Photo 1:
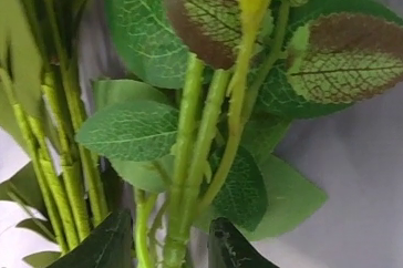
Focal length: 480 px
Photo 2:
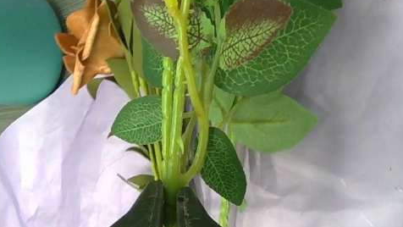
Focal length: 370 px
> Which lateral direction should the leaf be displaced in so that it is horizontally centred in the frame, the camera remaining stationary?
Left.
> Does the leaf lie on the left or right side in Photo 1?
Left.
